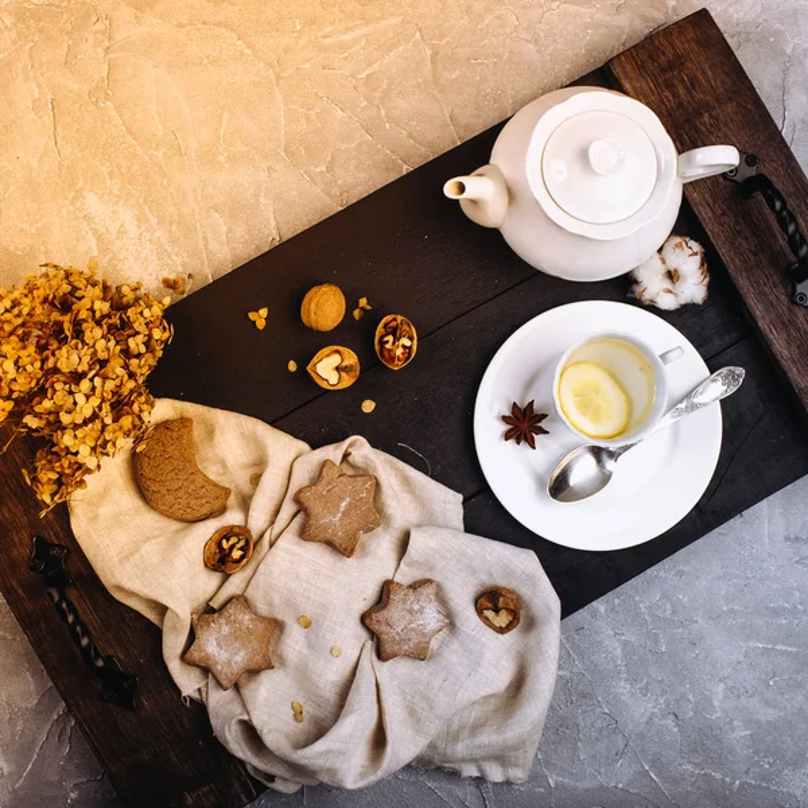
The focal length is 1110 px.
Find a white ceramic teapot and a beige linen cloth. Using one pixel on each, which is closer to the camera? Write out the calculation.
White ceramic teapot: at (583, 182), depth ≈ 63.7 cm
Beige linen cloth: at (333, 590), depth ≈ 72.4 cm
Compare the depths: 63.7 < 72.4
Closer: white ceramic teapot
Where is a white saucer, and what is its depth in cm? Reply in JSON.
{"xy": [636, 473], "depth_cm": 73.5}
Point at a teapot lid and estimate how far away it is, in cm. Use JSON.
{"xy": [601, 164], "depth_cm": 62.8}
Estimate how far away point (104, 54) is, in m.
0.818
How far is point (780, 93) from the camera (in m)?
0.838
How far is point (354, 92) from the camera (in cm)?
81.7
